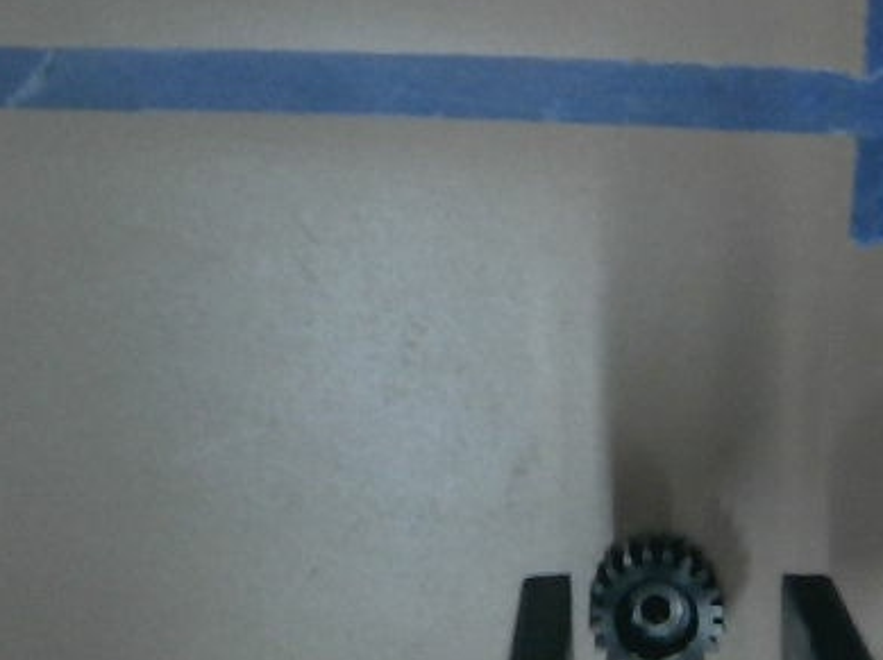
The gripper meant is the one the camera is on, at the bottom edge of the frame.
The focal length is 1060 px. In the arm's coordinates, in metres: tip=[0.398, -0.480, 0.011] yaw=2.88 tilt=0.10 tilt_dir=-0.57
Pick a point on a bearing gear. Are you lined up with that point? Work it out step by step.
Bearing gear: pixel (654, 618)
Where the gripper would land: (676, 608)
Gap right in the picture ≈ -0.004 m
Gap up in the picture ≈ -0.002 m
Picture right, in the arm's axes = (cos(yaw), sin(yaw)) = (cos(2.88), sin(2.88)) = (-0.966, 0.259)
Picture up, in the arm's axes = (-sin(yaw), cos(yaw)) = (-0.259, -0.966)
Move = gap right × picture right + gap up × picture up = -0.004 × (-0.966, 0.259) + (-0.002) × (-0.259, -0.966) = (0.004, 0.001) m
Target = tip + move = (0.398, -0.480) + (0.004, 0.001) = (0.402, -0.479) m
Length of the move = √(0.004² + 0.001²) = 0.004 m
Lined up (within 0.02 m)? 0.004 < 0.02, so yes
